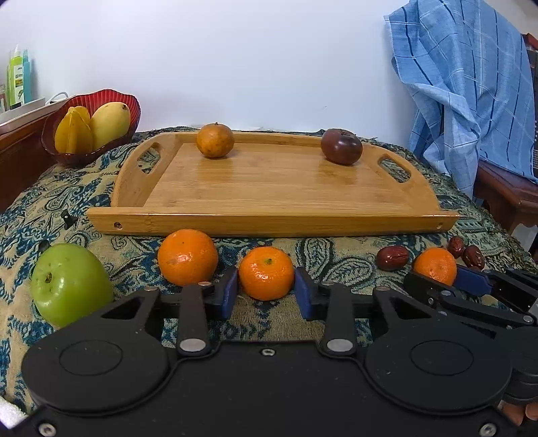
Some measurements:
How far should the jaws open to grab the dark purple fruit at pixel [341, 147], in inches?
2.5
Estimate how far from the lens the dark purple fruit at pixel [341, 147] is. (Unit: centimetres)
34.0
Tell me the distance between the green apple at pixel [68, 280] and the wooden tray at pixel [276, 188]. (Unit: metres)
0.221
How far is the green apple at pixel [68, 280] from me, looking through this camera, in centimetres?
10.0
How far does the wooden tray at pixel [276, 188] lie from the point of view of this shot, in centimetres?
27.6
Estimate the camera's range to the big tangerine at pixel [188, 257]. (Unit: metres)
0.152
